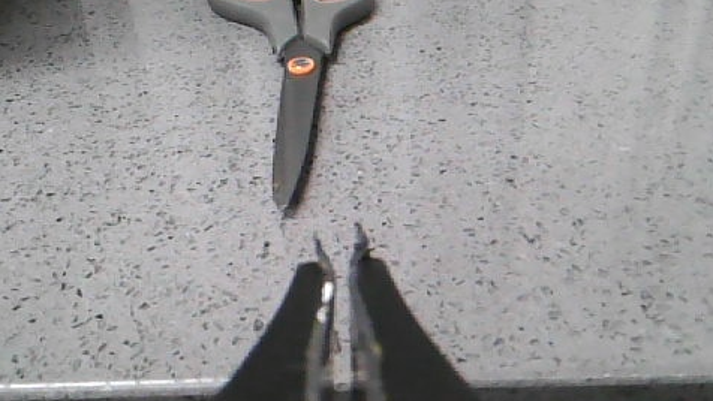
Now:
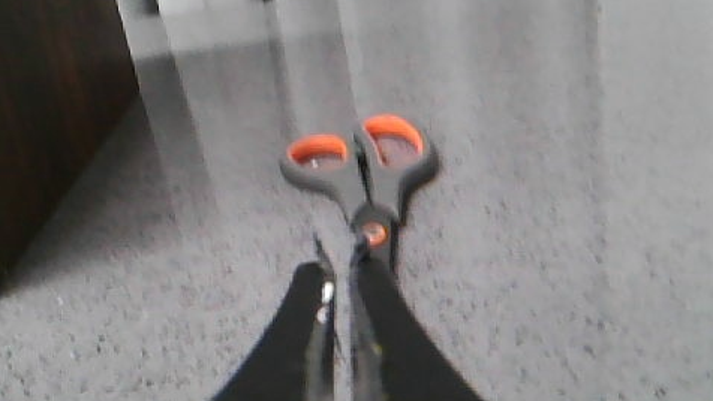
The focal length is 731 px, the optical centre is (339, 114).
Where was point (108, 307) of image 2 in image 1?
[8, 121]
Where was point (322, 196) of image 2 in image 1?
[250, 28]
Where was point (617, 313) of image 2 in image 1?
[543, 150]
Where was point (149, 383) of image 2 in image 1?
[49, 194]
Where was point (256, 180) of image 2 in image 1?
[180, 8]
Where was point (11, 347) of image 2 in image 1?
out of view
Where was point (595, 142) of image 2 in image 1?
out of view
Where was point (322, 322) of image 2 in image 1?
on the gripper
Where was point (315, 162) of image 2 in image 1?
out of view
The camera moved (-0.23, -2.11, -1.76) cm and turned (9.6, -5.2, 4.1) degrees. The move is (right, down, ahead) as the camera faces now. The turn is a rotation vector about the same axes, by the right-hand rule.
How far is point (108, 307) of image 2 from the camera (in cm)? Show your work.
Same point in image 1: (8, 121)
Lens distortion: small
Corrected for the turn = (8, 121) rotated by (-9.6, 5.2, -4.1) degrees = (86, 263)
Disparity in y = 263 - 307 = -44 px
Pixels from centre = 263 - 114 = 149 px
Depth = (focal length × move down - pixels from centre × move ahead) / disparity = (731 × (-2.11) - 149 × (-1.76)) / (-44) = (-1542.41 - (-262.24)) / (-44) = -1280.17 / (-44) = 29.1 cm
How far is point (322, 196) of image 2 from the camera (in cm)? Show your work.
Same point in image 1: (250, 28)
Lens distortion: small
Corrected for the turn = (250, 28) rotated by (-9.6, 5.2, -4.1) degrees = (316, 155)
Disparity in y = 155 - 196 = -41 px
Pixels from centre = 155 - 114 = 41 px
Depth = (focal length × move down - pixels from centre × move ahead) / disparity = (731 × (-2.11) - 41 × (-1.76)) / (-41) = (-1542.41 - (-72.16)) / (-41) = -1470.25 / (-41) = 35.9 cm
